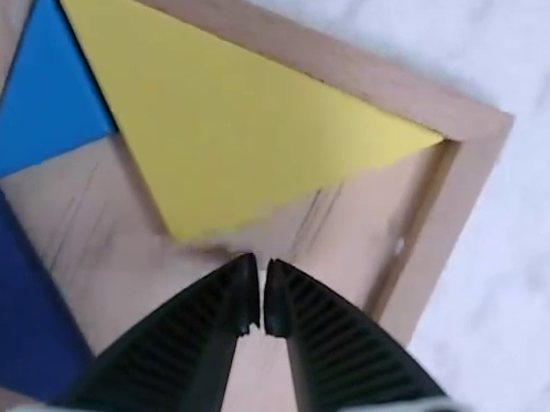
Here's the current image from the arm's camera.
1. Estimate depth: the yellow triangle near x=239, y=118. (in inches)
4.8 in
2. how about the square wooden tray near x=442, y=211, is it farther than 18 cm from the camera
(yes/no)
no
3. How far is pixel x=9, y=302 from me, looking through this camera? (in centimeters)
13.0 cm
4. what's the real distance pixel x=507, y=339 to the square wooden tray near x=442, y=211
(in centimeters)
4.1 cm
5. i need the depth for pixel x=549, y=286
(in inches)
5.2 in
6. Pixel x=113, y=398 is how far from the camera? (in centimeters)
8.4 cm
